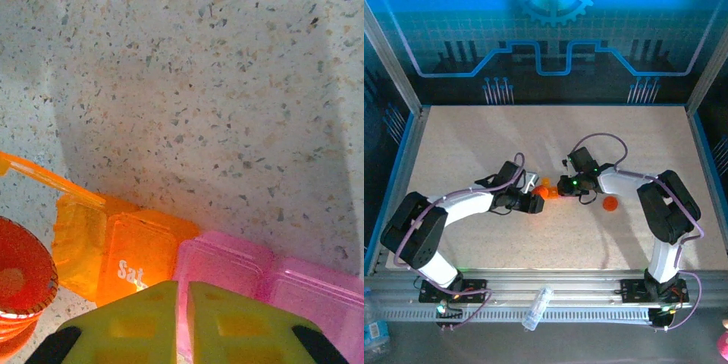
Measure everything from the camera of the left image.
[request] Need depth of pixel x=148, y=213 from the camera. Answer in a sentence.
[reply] Pixel x=148, y=213 sits about 0.113 metres away.
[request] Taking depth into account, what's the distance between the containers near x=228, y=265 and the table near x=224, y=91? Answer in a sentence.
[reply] They're about 0.062 metres apart.
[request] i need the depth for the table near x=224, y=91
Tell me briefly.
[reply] Roughly 0.109 metres.
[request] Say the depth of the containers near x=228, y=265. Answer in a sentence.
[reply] Its depth is about 0.088 metres.
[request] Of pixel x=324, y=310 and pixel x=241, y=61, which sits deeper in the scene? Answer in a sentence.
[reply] Pixel x=241, y=61 is farther.
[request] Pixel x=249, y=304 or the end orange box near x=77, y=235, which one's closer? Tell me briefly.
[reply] Looks like pixel x=249, y=304.
